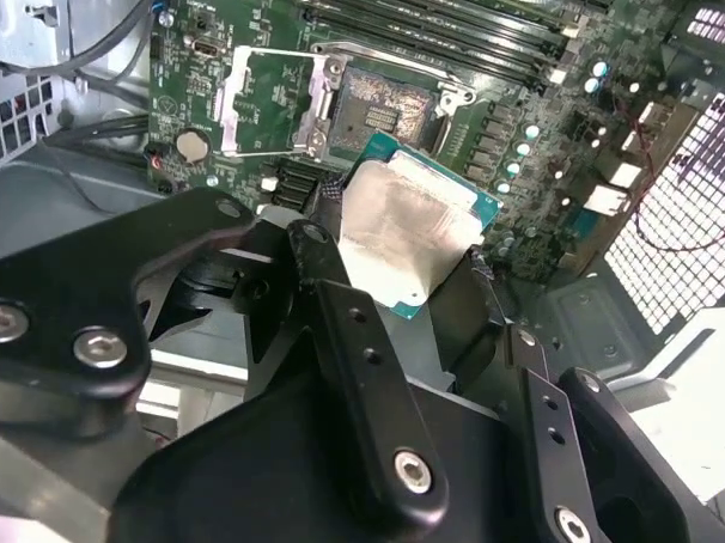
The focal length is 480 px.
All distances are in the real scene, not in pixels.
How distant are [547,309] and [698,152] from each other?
12.3 cm

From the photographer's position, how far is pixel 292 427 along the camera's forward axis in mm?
69

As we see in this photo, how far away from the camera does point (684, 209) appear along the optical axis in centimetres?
25.1

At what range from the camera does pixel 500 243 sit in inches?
13.73

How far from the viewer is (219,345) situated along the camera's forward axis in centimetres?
23.2

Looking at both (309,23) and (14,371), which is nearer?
(14,371)

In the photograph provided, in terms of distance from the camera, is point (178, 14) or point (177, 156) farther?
point (177, 156)

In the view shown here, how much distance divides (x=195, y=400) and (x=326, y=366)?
38.4 centimetres

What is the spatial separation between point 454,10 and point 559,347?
20.5cm

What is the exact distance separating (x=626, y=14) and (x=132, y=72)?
0.296m

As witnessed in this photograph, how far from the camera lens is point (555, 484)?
7.2 cm

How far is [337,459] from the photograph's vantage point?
0.067m

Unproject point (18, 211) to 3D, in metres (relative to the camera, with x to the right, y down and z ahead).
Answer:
(-0.203, -0.036, 0.277)

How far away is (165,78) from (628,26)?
0.272 m

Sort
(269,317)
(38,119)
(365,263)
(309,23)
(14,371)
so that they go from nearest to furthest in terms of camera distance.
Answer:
(14,371), (269,317), (365,263), (309,23), (38,119)

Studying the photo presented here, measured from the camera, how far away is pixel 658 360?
232mm

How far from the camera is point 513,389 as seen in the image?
9.7cm

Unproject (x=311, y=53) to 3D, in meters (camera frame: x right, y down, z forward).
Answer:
(-0.028, -0.121, 0.261)

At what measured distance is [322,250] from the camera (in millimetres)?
107

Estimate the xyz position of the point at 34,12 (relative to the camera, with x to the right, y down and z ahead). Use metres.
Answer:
(-0.136, -0.107, 0.194)

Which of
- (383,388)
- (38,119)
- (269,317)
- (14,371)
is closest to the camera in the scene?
(14,371)
